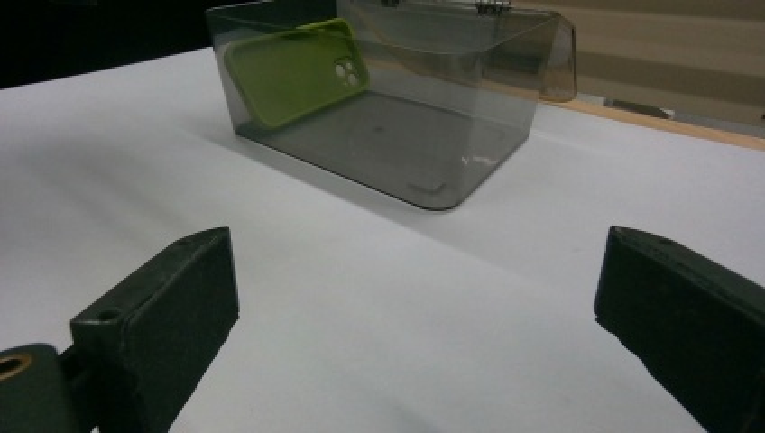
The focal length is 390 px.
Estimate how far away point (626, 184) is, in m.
0.28
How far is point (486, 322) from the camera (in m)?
0.18
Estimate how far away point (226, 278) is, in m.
0.09
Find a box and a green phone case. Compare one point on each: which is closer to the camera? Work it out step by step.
Box: at (387, 87), depth ≈ 22.4 cm
Green phone case: at (296, 67), depth ≈ 26.0 cm
Depths: 22.4 < 26.0
Closer: box
